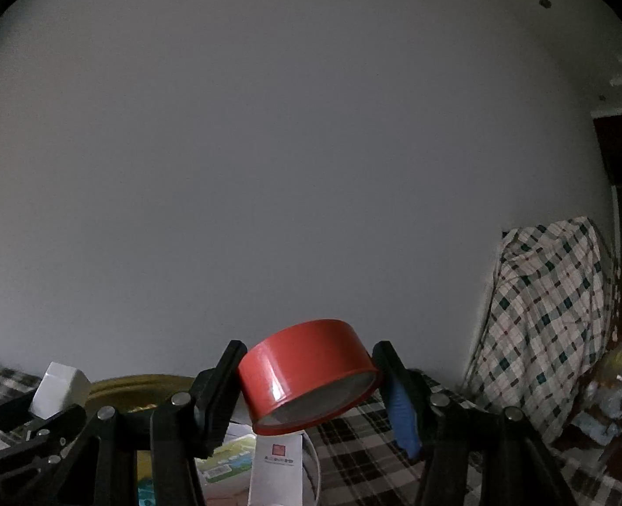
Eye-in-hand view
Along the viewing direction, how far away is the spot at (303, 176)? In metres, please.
0.369 meters.
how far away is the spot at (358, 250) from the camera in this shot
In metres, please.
0.404 meters.
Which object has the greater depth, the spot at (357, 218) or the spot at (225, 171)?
The spot at (357, 218).
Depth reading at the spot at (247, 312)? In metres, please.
0.358 meters.
